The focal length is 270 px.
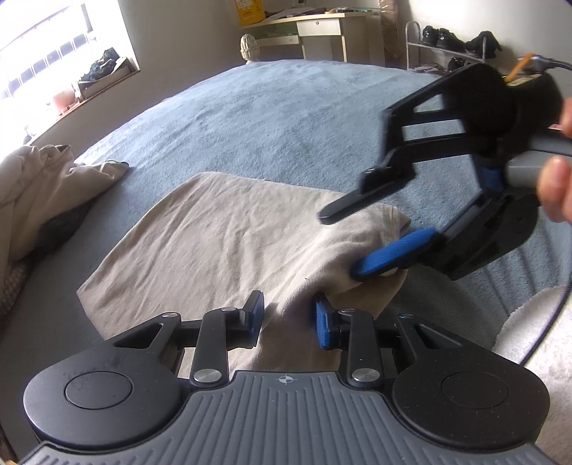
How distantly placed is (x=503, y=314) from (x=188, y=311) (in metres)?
0.270

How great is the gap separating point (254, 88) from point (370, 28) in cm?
108.1

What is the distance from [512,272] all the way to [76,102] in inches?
78.13

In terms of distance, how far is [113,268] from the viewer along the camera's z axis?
225 millimetres

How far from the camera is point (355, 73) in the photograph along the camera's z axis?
24.60 inches

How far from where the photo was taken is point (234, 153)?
399 millimetres

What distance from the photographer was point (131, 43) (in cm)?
99.0

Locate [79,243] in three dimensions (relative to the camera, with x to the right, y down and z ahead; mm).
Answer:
(-330, 5, 338)

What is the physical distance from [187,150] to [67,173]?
0.799 feet

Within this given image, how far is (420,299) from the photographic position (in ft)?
0.662

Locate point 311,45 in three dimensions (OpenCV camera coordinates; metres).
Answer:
(0.136, -1.057, 1.188)

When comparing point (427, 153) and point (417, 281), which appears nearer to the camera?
point (427, 153)

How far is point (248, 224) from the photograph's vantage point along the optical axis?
0.823ft

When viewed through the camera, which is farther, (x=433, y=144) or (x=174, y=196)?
(x=174, y=196)

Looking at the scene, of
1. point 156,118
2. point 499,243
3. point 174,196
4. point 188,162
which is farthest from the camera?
point 156,118

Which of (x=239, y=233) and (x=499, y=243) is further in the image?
(x=239, y=233)

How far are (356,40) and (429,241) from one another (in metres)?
1.462

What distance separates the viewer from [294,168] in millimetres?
339

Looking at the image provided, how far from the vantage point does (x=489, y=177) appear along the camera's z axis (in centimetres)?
11.8

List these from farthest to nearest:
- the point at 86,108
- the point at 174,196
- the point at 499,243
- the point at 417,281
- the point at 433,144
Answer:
the point at 86,108 > the point at 174,196 > the point at 417,281 > the point at 499,243 > the point at 433,144

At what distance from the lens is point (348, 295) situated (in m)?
0.168

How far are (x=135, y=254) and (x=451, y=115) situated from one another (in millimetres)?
278

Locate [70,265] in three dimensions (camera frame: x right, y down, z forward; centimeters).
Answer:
(-32.3, 3.7, 30.9)
